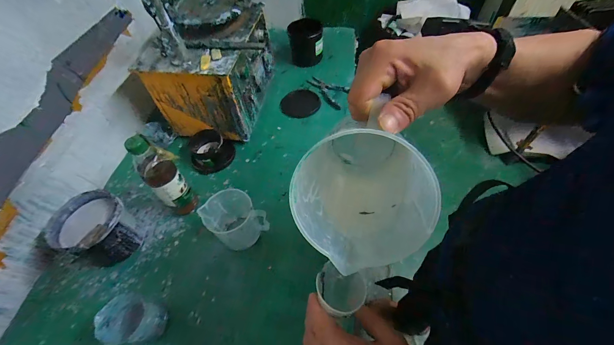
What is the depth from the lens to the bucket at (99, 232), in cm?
55.0
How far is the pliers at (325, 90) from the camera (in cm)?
86.9
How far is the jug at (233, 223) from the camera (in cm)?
55.2
